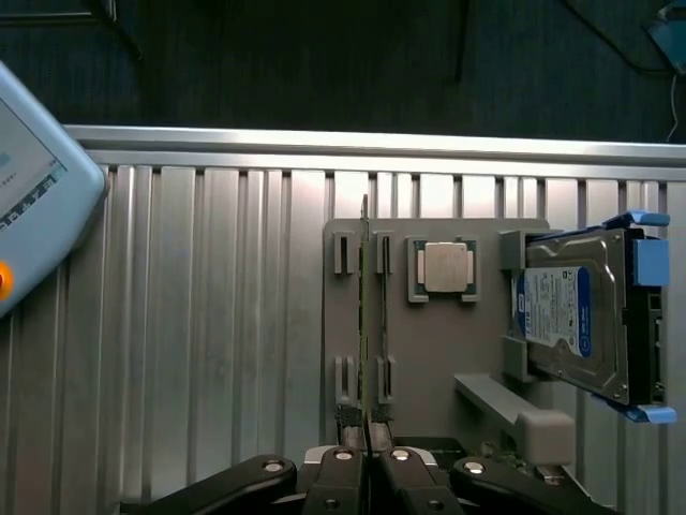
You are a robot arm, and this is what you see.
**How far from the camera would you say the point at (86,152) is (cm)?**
Maybe 35.1 cm.

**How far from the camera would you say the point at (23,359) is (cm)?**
Maybe 37.2 cm.

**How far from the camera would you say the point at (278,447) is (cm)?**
Maybe 37.8 cm.

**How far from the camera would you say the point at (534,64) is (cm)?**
Maybe 130.2 cm.

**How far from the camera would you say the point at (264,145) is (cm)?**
Maybe 39.0 cm.

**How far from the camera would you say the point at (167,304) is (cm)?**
Maybe 38.1 cm.

